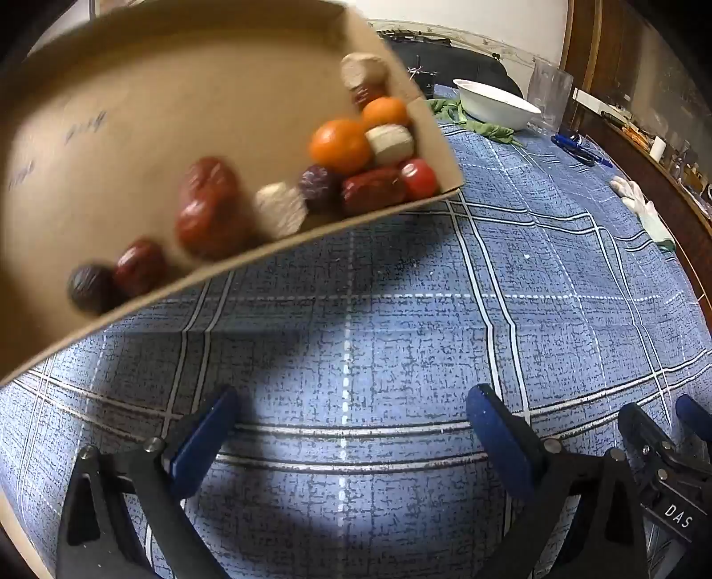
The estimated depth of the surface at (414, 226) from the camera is 0.168 m.
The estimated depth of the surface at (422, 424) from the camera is 0.102 m.
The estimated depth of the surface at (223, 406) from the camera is 0.089 m.
